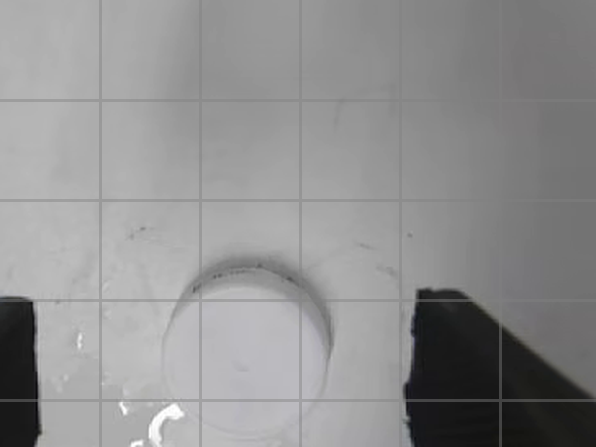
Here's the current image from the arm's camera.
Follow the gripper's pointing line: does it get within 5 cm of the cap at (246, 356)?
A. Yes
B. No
A. Yes
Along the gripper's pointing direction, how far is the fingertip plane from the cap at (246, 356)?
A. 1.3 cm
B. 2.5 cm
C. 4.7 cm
C. 4.7 cm
